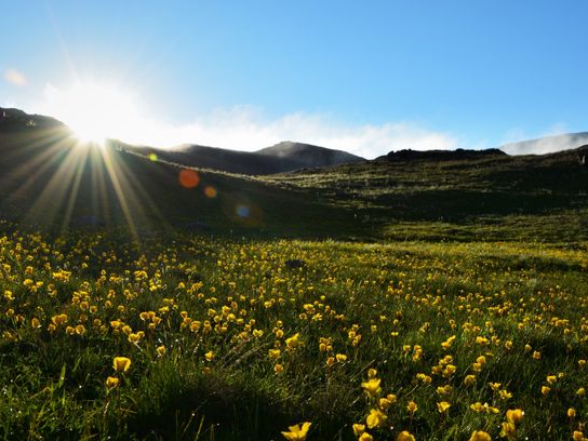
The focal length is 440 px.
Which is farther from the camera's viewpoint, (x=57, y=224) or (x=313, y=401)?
(x=57, y=224)

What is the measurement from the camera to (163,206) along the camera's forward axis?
33.2 meters

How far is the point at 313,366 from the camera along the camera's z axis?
12.9 feet

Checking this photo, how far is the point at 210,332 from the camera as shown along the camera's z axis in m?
4.80

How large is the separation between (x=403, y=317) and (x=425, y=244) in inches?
888

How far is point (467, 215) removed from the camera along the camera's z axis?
4661cm

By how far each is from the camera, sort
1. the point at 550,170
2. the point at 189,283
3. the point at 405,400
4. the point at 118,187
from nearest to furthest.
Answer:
the point at 405,400 < the point at 189,283 < the point at 118,187 < the point at 550,170

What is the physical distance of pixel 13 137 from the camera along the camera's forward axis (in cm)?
4270

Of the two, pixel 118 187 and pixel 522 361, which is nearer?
pixel 522 361

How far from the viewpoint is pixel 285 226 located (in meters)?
33.3

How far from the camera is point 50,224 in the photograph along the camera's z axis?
57.8 ft

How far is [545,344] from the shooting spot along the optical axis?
17.7ft

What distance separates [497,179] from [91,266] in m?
71.9

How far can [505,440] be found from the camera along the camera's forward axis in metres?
3.06

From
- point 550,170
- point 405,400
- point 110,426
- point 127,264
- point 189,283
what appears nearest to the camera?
point 110,426

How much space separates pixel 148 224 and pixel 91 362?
21.1 metres

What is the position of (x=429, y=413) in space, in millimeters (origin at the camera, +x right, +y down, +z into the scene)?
(1015, 1442, 3250)

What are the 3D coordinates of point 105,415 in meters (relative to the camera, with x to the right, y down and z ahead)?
(-1.06, 1.11, 2.61)

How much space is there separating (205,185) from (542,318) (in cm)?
4019

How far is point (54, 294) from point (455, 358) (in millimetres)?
4678

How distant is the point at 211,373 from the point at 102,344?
1645 millimetres

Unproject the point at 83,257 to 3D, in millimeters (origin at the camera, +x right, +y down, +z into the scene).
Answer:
(-4647, 830, 10261)

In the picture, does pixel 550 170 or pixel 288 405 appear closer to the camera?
pixel 288 405
